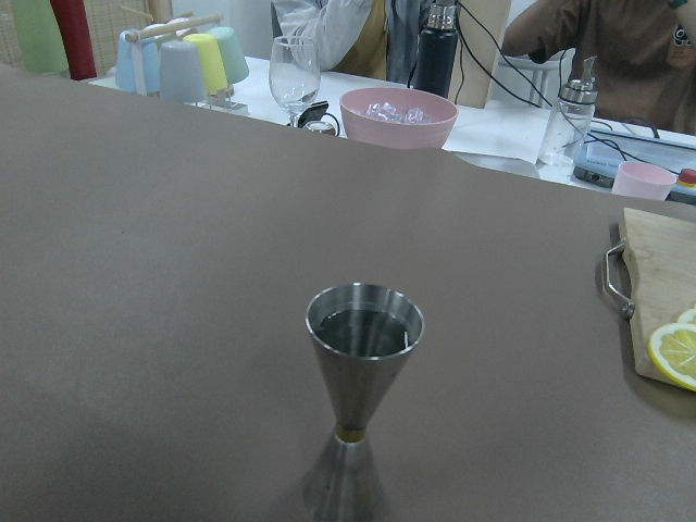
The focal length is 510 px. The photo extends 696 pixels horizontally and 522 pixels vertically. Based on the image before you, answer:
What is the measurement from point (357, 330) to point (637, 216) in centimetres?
40.5

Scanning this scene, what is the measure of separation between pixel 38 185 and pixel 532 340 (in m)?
0.489

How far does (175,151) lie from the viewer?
598mm

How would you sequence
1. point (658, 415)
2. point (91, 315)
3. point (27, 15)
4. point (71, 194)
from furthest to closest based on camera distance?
1. point (27, 15)
2. point (71, 194)
3. point (91, 315)
4. point (658, 415)

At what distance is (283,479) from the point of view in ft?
0.872

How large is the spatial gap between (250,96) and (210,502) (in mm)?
1000

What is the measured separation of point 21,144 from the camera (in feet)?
1.930

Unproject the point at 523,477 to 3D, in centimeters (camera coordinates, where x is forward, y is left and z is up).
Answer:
(27.6, -9.6, -11.7)

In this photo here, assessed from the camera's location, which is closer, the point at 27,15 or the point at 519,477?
the point at 519,477

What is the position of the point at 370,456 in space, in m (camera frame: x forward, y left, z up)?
(0.281, -0.012, -0.107)

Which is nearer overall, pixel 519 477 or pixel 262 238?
pixel 519 477

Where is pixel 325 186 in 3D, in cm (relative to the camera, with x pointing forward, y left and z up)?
(55.2, 2.5, 8.4)

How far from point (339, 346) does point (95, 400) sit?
17.0 centimetres

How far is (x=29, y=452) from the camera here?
26.7 centimetres

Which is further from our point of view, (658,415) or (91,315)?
(91,315)

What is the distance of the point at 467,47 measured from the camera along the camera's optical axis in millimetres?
1108

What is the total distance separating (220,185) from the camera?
53.5cm

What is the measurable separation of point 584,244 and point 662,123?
113.5 cm

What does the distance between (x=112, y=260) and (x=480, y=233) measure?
1.085 ft

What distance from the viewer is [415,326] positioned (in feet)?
0.676

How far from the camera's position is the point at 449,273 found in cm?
43.2

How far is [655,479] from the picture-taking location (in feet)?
0.921

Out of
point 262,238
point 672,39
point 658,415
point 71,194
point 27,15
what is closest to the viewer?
point 658,415
